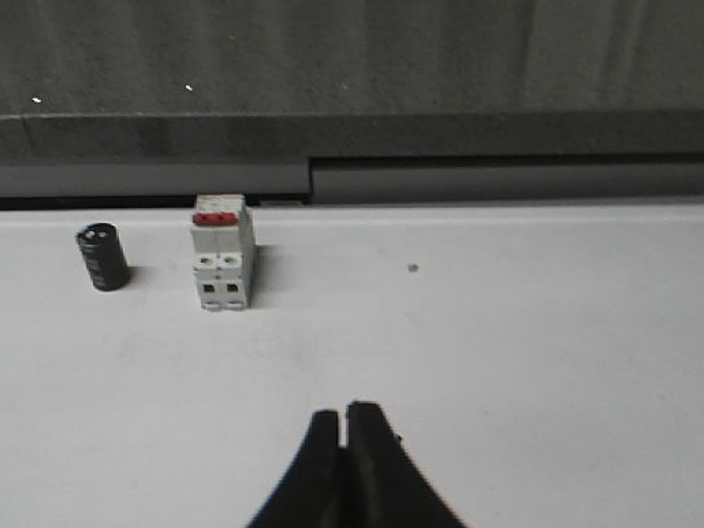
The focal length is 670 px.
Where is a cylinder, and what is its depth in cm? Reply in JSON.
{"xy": [97, 240], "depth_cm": 51.4}
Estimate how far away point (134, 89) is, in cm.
60.1
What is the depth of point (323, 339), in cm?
49.6
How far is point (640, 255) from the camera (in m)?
0.563
